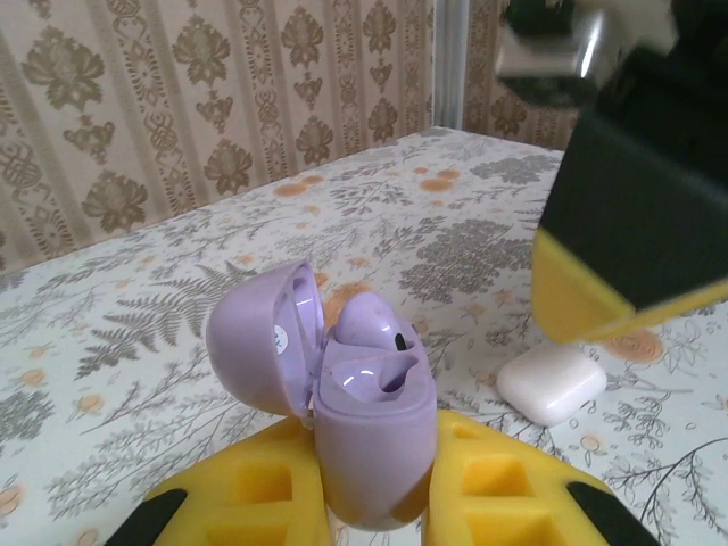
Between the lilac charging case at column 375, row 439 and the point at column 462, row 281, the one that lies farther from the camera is the point at column 462, row 281.
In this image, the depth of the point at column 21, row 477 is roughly 23 cm.
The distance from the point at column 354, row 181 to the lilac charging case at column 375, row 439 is 53 cm.
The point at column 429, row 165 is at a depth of 61 cm.
